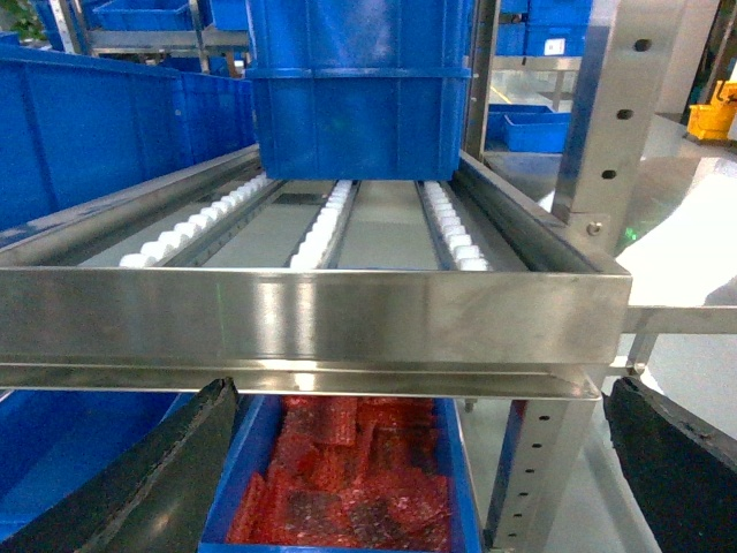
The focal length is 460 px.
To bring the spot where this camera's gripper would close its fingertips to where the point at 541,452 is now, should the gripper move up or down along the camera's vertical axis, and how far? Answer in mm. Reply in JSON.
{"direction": "down", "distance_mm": 184}

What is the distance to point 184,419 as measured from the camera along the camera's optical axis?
0.270ft

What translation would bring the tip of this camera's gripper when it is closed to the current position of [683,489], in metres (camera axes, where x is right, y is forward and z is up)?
(0.043, -0.023, -0.012)

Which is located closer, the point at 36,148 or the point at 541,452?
the point at 36,148

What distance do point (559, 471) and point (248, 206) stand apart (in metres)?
0.572

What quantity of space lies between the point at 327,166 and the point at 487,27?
45.2 cm

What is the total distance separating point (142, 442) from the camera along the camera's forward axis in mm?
75

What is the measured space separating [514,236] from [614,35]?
0.681 feet

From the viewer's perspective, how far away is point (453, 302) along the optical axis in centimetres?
30.4

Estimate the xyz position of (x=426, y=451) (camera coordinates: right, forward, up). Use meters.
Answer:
(0.092, 0.848, -0.302)

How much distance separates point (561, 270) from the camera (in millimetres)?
364

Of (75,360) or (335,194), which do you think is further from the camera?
(335,194)

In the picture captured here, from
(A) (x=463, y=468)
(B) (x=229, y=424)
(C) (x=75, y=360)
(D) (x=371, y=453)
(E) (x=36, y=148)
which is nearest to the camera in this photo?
(B) (x=229, y=424)

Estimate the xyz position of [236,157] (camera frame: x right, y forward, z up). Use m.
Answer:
(-0.264, 0.872, 0.244)

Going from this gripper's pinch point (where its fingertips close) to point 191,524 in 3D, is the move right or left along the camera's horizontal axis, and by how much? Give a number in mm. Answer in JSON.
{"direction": "left", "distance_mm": 42}

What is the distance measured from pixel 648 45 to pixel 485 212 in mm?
301

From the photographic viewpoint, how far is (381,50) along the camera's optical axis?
2.247 feet

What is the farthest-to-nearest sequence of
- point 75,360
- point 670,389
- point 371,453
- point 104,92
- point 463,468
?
point 670,389 > point 371,453 > point 463,468 > point 104,92 > point 75,360

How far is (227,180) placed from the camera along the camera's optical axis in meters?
0.815

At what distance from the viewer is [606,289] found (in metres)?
0.297

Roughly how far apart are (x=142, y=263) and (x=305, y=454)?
19.50 inches

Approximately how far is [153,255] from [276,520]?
41.8 centimetres

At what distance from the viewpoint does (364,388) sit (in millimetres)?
334

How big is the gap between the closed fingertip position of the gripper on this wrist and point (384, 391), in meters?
0.238

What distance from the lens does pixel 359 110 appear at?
0.720 m

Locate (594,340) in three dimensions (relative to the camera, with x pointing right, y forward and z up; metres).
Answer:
(0.147, 0.310, -0.036)
